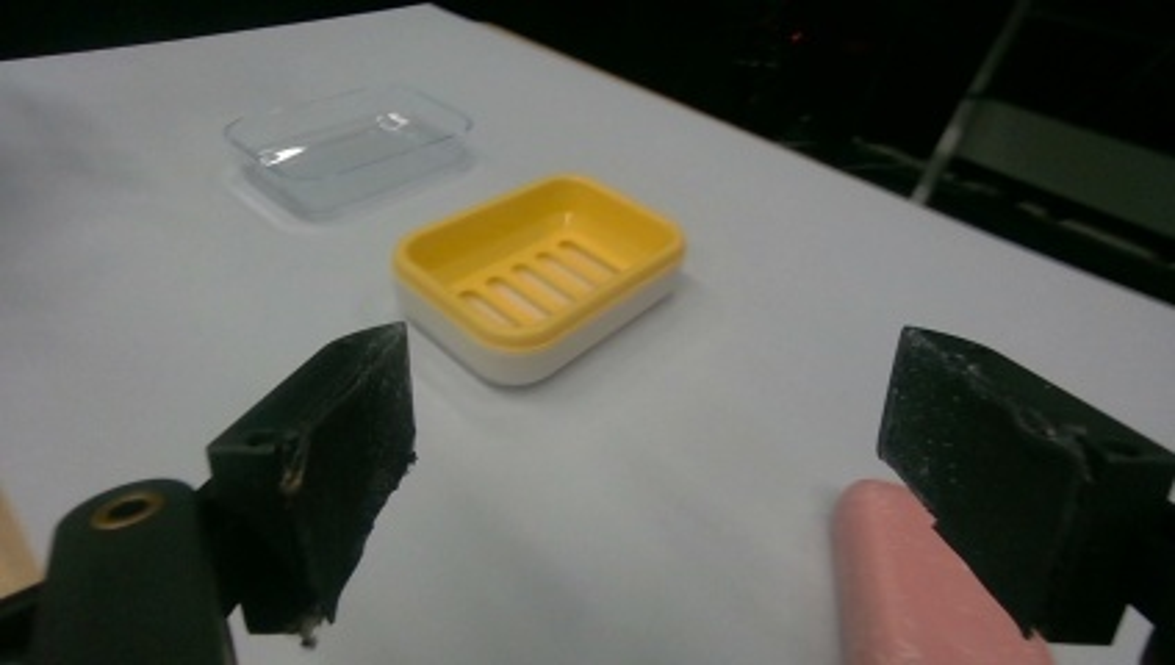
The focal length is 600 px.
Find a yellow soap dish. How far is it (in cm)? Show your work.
Pixel: (533, 272)
Edges: (425, 326), (675, 226)
Apparent size = √((675 − 425)² + (326 − 226)²) = 269 px
Actual size ≈ 13.5 cm
Depth = focal length × actual size ÷ apparent size = 600 × 13.5 ÷ 269 = 30.1 cm
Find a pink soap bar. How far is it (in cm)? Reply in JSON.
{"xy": [924, 616], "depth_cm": 17.6}
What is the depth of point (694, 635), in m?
0.19
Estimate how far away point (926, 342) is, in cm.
8.3
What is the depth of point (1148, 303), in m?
0.37
